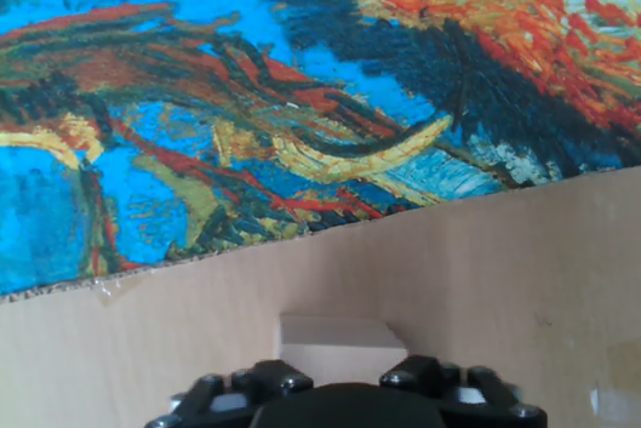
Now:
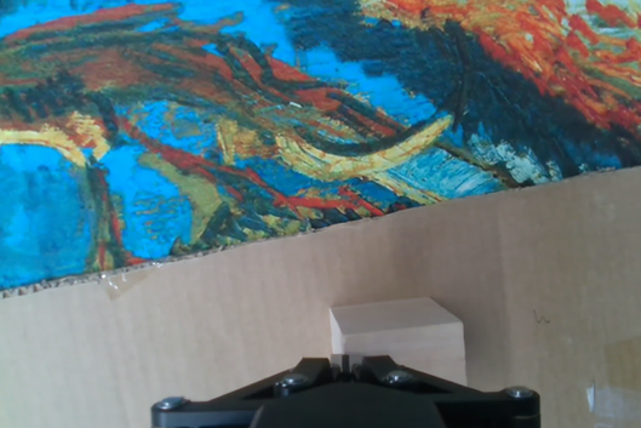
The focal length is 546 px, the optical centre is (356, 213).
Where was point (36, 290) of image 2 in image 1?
[28, 297]
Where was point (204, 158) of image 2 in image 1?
[199, 160]
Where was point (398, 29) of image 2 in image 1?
[396, 29]
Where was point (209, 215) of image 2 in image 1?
[204, 218]
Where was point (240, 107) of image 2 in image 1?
[237, 108]
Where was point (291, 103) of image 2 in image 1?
[288, 104]
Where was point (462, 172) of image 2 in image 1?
[461, 173]
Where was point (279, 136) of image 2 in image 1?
[276, 137]
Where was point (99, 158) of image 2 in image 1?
[93, 160]
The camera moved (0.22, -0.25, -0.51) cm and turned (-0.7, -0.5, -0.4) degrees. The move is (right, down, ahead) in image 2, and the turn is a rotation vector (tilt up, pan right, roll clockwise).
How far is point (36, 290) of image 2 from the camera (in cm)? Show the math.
Same point in image 1: (28, 297)
Lens distortion: small
With the camera's turn undone = (28, 297) rotated by (0.7, 0.5, 0.4) degrees = (34, 288)
Shift in x = 34 − 36 = -2 px, too small to triangulate
Depth ≈ 29.0 cm
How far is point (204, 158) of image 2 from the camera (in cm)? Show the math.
Same point in image 1: (199, 160)
Lens distortion: small
With the camera's turn undone = (199, 160) rotated by (0.7, 0.5, 0.4) degrees = (204, 152)
Shift in y = 152 − 158 = -6 px, too small to triangulate
Depth ≈ 30.1 cm
